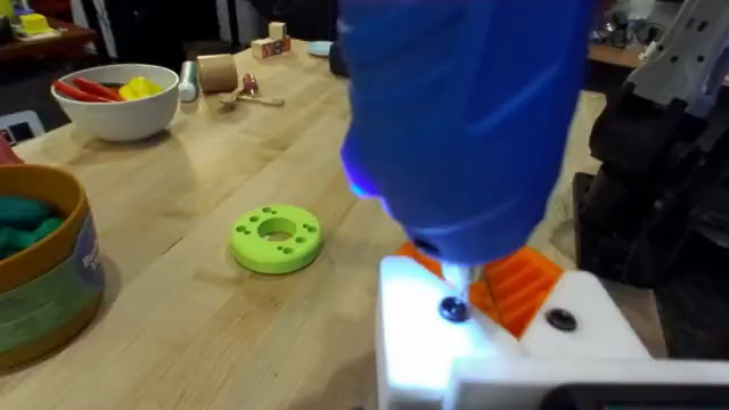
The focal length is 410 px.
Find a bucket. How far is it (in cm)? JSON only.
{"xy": [40, 268], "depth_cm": 26.6}
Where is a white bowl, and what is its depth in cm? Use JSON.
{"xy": [120, 104], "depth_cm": 49.9}
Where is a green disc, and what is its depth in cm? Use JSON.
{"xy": [276, 238], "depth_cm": 42.4}
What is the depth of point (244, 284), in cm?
37.5
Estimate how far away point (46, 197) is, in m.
0.351
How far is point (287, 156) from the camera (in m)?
0.568
